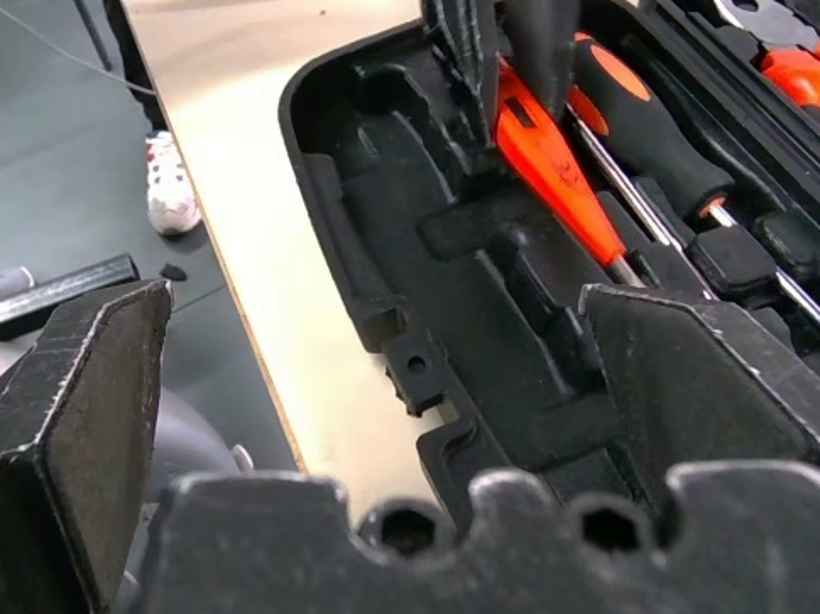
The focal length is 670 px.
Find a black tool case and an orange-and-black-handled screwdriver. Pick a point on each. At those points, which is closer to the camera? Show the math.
Black tool case: pixel (580, 379), depth ≈ 18.8 cm
Orange-and-black-handled screwdriver: pixel (531, 141), depth ≈ 21.0 cm
Compare the depths: 18.8 < 21.0
Answer: black tool case
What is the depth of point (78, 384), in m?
0.07
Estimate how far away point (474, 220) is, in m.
0.22
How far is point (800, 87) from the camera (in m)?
0.22
